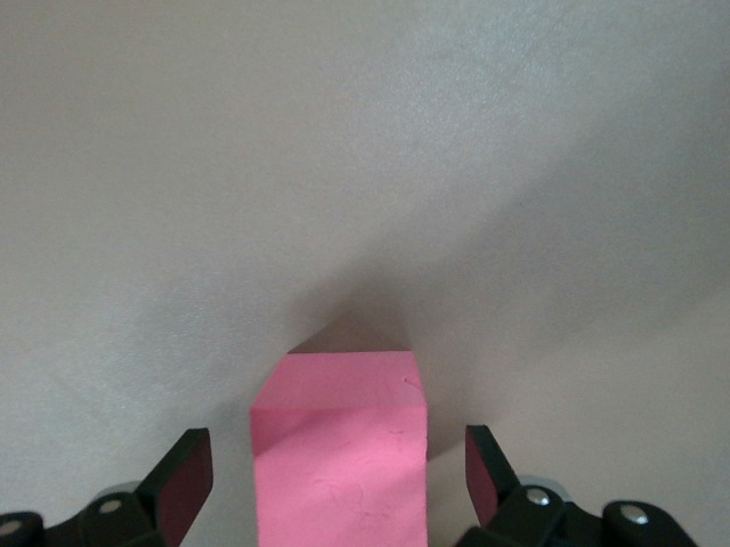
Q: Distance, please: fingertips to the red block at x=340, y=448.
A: 17 mm
